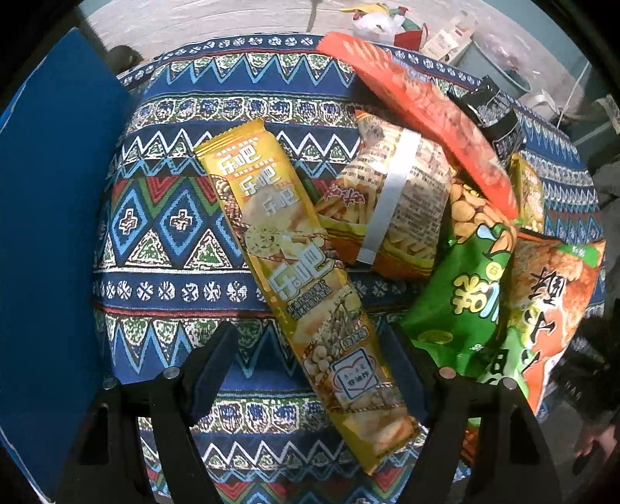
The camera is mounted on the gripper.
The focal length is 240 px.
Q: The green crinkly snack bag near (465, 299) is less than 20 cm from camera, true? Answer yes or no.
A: yes
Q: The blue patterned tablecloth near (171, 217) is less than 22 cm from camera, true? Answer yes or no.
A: yes
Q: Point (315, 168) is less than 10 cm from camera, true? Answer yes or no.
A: no
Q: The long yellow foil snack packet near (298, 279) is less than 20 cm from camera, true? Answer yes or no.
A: yes
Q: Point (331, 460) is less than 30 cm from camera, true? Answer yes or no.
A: yes
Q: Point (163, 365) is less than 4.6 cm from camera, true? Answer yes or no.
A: no
